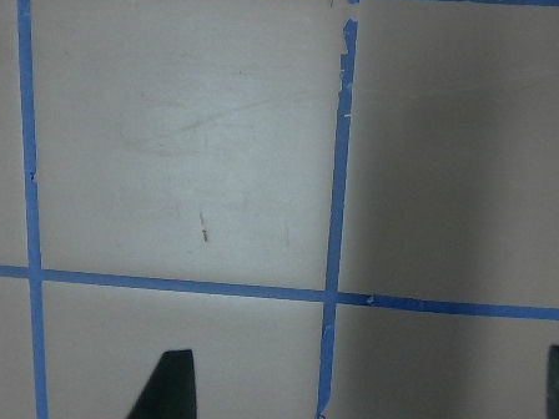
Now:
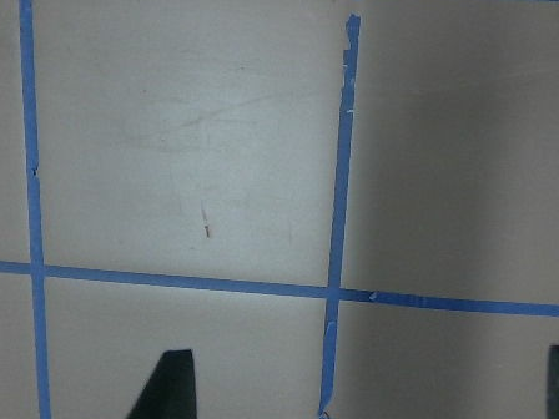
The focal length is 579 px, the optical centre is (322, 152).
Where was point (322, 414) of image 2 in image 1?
[320, 418]
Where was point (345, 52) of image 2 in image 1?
[342, 57]
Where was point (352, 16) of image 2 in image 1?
[349, 21]
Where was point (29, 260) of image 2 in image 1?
[27, 263]
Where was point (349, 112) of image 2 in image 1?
[347, 117]
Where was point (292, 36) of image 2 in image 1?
[290, 41]
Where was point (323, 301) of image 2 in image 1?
[321, 304]
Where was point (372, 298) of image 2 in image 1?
[369, 302]
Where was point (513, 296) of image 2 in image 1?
[510, 299]
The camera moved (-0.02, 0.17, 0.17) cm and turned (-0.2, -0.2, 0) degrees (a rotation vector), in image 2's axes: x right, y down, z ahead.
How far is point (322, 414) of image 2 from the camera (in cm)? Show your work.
Same point in image 1: (320, 418)
Lens distortion: small
With the camera's turn undone = (320, 418) rotated by (0.2, 0.2, 0) degrees = (322, 416)
Shift in y = 416 - 414 = 2 px, too small to triangulate
Depth by eye ≈ 48.7 cm
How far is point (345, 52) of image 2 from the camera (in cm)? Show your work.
Same point in image 1: (342, 57)
Lens distortion: small
With the camera's turn undone = (342, 57) rotated by (0.2, 0.2, 0) degrees = (344, 55)
Shift in y = 55 - 52 = 3 px, too small to triangulate
Depth by eye ≈ 41.8 cm
